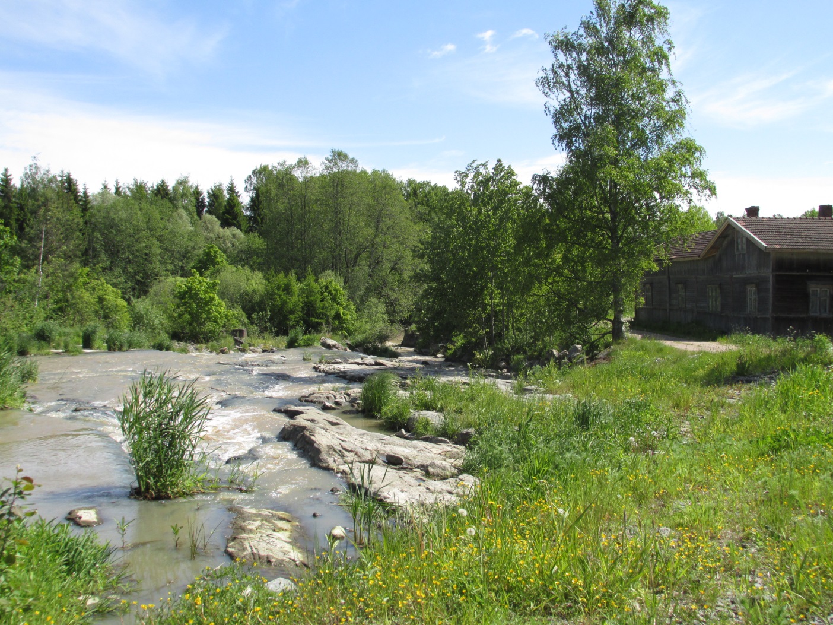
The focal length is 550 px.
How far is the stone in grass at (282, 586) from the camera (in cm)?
480.3
